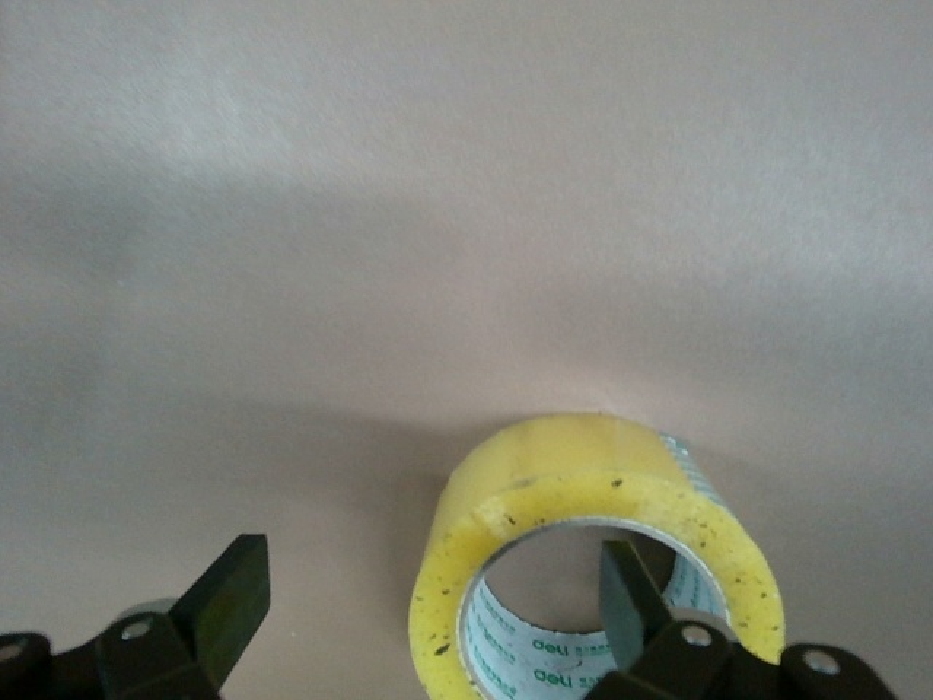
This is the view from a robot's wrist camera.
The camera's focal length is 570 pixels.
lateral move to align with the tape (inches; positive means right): 1.4
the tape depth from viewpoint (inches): 6.0
